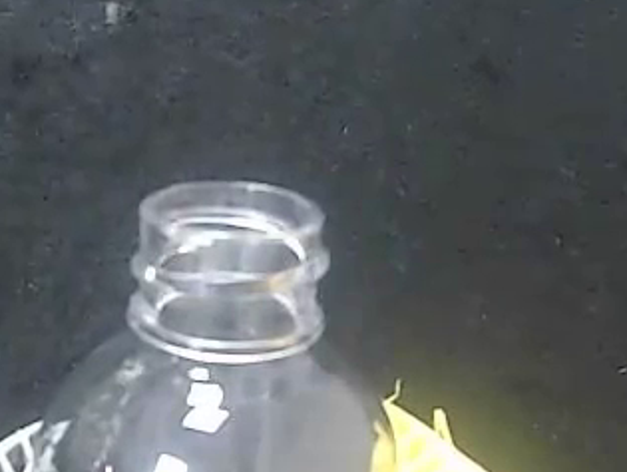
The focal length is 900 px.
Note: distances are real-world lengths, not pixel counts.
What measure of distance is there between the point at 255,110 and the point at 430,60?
0.056 meters

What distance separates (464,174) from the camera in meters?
0.246

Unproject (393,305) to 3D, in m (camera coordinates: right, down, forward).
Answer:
(0.019, 0.017, 0.217)

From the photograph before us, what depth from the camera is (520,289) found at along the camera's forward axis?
225 mm

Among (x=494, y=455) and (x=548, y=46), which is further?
(x=548, y=46)

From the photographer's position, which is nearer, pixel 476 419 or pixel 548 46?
pixel 476 419

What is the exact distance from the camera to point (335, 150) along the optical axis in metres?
0.244

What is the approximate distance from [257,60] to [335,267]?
0.073 metres

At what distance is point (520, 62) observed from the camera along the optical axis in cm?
27.7

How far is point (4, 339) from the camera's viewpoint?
195 mm

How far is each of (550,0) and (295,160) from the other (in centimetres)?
10.9

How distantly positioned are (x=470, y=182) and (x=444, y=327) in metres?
0.047

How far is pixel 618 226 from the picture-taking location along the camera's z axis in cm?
24.3

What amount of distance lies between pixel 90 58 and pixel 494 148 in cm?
11.3

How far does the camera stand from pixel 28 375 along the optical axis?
0.191 metres

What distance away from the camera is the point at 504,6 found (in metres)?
0.293

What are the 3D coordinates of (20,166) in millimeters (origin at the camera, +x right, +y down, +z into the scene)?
(-74, -18, 225)

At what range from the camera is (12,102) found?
0.238 metres

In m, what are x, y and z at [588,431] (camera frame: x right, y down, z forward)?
(0.060, 0.043, 0.204)
